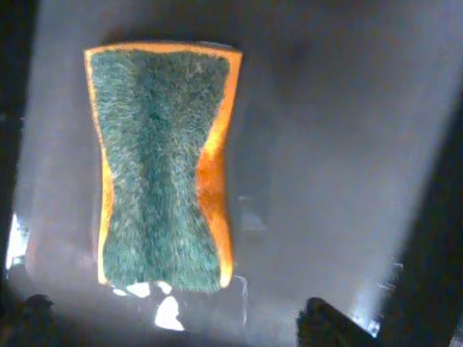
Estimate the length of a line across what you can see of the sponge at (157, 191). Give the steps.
Actual size ≈ 8.7 cm
Opposite edges: (154, 282), (163, 43)
Size in the image = √((163 - 154)² + (282 - 43)²) = 239 px
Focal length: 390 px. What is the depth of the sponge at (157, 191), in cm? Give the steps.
Distance from the camera = focal length × actual size / size in the image = 390 × 8.7 / 239 = 14.2 cm
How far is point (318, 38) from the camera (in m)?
0.152
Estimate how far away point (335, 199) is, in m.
0.165
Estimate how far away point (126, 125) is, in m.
0.135
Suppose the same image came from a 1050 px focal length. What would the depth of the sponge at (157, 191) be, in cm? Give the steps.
Distance from the camera = focal length × actual size / size in the image = 1050 × 8.7 / 239 = 38.2 cm
